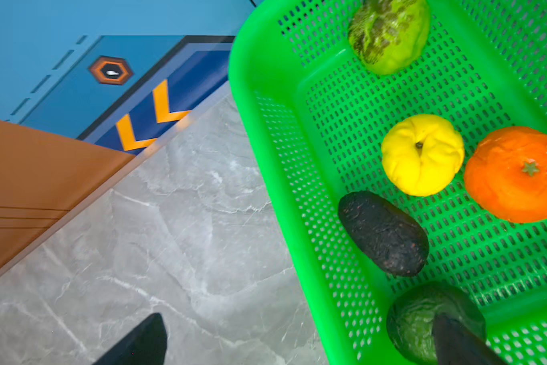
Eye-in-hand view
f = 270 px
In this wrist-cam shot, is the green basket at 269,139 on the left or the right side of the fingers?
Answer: Should be left.
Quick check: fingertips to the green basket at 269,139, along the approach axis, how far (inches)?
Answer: Close to 7.0 inches.
